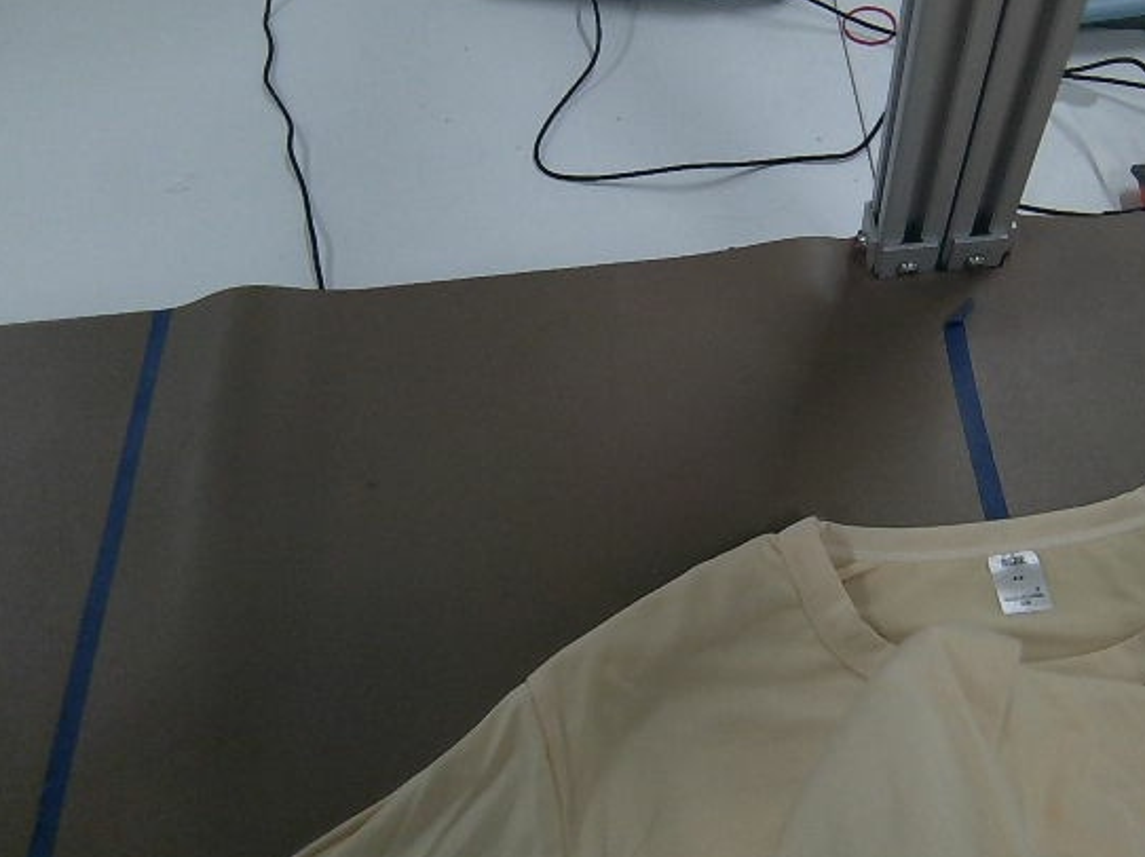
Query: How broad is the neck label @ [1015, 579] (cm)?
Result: The estimated width of the neck label @ [1015, 579] is 2.1 cm.
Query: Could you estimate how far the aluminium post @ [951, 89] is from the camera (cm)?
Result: The aluminium post @ [951, 89] is at a depth of 38.4 cm.
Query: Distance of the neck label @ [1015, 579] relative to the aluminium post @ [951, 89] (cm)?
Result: The straight-line distance between the aluminium post @ [951, 89] and the neck label @ [1015, 579] is 19.9 cm.
